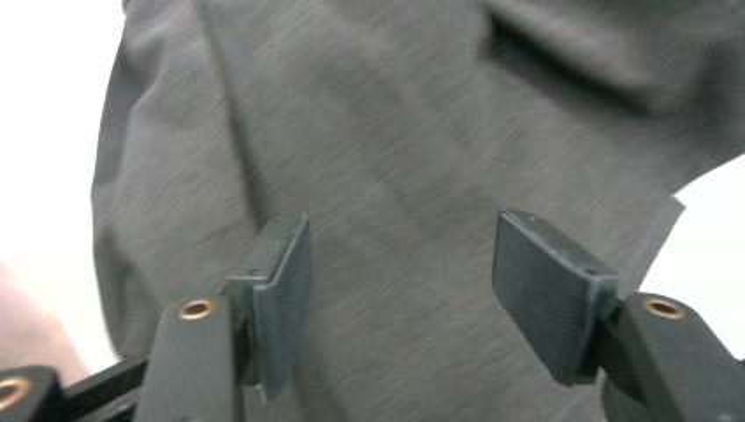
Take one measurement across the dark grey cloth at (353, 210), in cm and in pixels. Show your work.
True span ~ 35.8 cm
Opposite edges: (94, 210), (680, 210)
Span in the image = 680 - 94 = 586 px
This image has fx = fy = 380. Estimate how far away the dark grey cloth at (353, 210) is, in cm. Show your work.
Depth = focal length * true span / span in the image = 380 * 35.8 / 586 = 23.2 cm
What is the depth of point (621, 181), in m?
0.250
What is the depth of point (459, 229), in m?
0.226
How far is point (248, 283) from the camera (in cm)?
7.1
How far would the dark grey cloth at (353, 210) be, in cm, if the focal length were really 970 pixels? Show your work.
Depth = focal length * true span / span in the image = 970 * 35.8 / 586 = 59.3 cm
